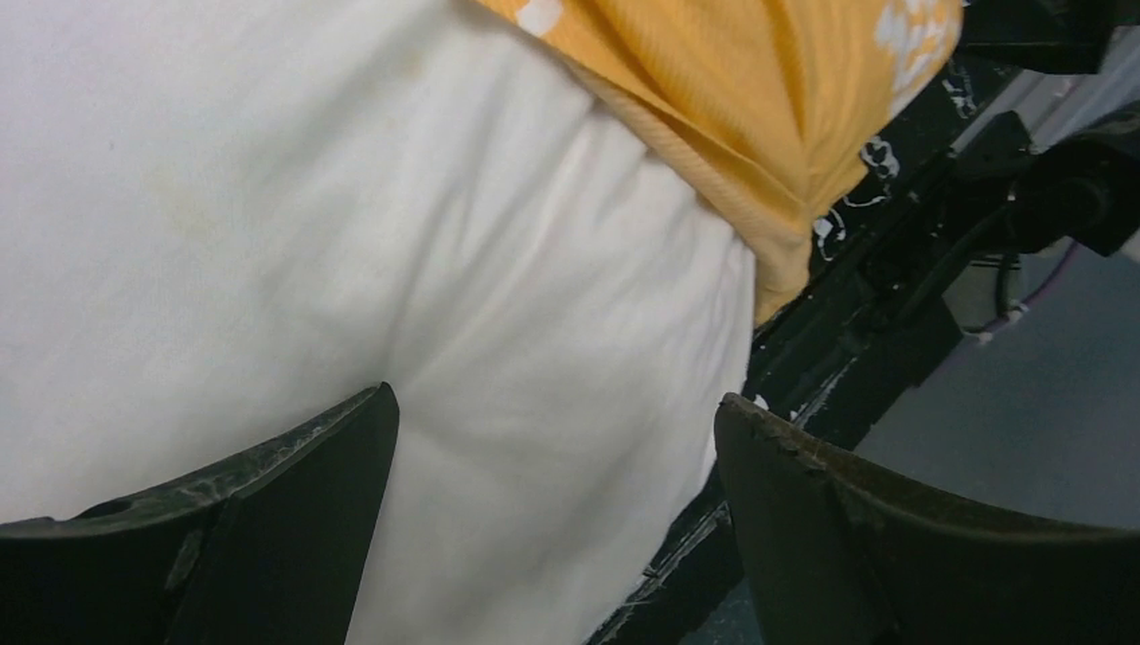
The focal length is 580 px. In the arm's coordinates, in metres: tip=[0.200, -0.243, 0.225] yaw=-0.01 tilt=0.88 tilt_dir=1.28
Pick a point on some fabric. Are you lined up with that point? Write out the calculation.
Fabric: pixel (757, 86)
Where the gripper would land if lowered vertically: (533, 389)
Gap right in the picture ~ 0.072 m
Gap up in the picture ~ 0.092 m
Picture right, in the arm's axes = (cos(yaw), sin(yaw)) = (cos(-0.01), sin(-0.01)) = (1.000, -0.010)
Picture up, in the arm's axes = (-sin(yaw), cos(yaw)) = (0.010, 1.000)
Move = gap right * picture right + gap up * picture up = 0.072 * (1.000, -0.010) + 0.092 * (0.010, 1.000) = (0.073, 0.091) m
Goal = tip + move = (0.200, -0.243) + (0.073, 0.091) = (0.273, -0.152) m
Length of the move = sqrt(0.073**2 + 0.091**2) = 0.117 m
Lined up (within 0.02 m)? 0.117 >= 0.02, so no
